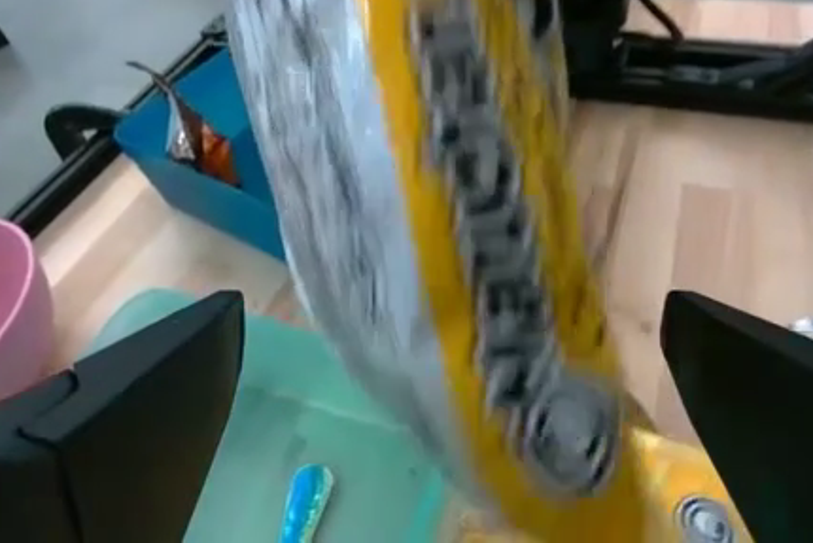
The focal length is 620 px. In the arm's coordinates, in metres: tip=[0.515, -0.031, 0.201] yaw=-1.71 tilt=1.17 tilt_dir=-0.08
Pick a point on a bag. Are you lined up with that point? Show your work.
Bag: at (433, 186)
Spot straight below the gripper: (457, 315)
Error right in the image ≈ -0.001 m
Error up in the image ≈ -0.016 m, after correcting for the viewing angle (in raw pixels, the point is above the landing spot)
Image right, in the arm's axes = (cos(yaw), sin(yaw)) = (cos(-1.71), sin(-1.71)) = (-0.139, -0.990)
Image up, in the arm's axes = (-sin(yaw), cos(yaw)) = (0.990, -0.139)
Move = error right · image right + error up · image up = -0.001 · (-0.139, -0.990) + (-0.016) · (0.990, -0.139) = (-0.016, 0.003) m
Goal = tip + move = (0.515, -0.031) + (-0.016, 0.003) = (0.499, -0.028) m
Distance to move = √((-0.016)² + 0.003²) = 0.016 m
Lined up (within 0.02 m)? 0.016 < 0.02, so yes
